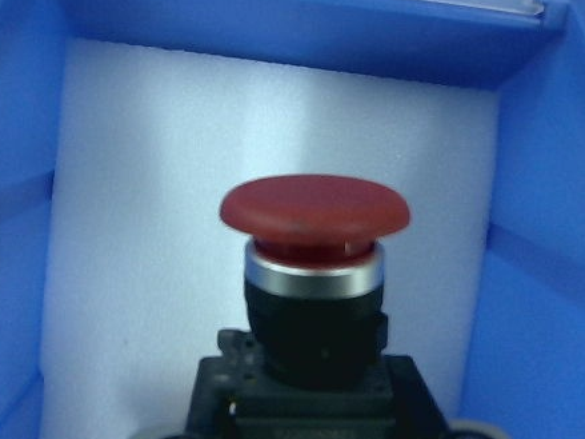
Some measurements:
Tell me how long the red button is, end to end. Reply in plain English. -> The estimated length of the red button is 43 mm.
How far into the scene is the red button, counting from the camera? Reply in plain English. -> The red button appears at a camera distance of 134 mm.
